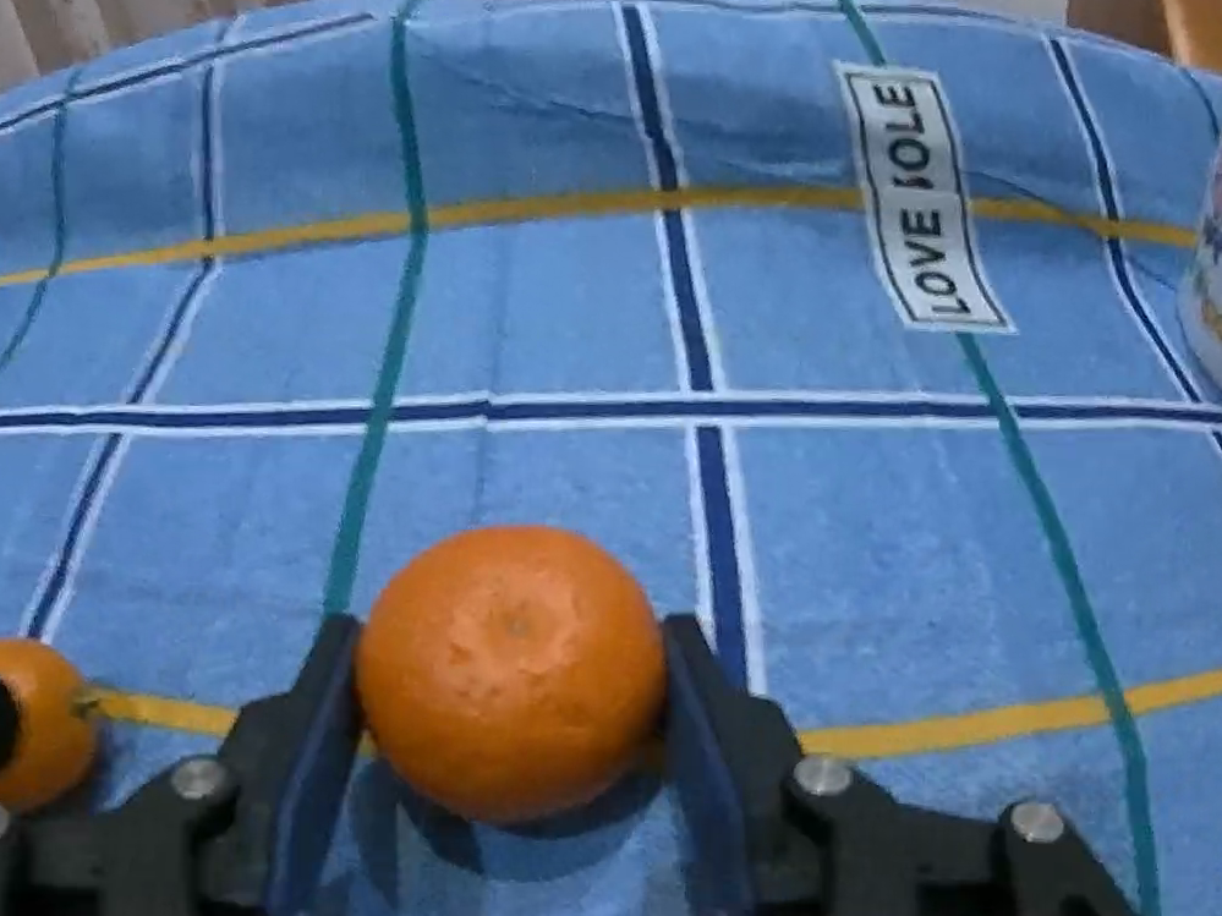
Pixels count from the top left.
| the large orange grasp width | 4.5 cm |
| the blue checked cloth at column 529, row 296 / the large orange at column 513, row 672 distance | 12.4 cm |
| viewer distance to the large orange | 9.6 cm |
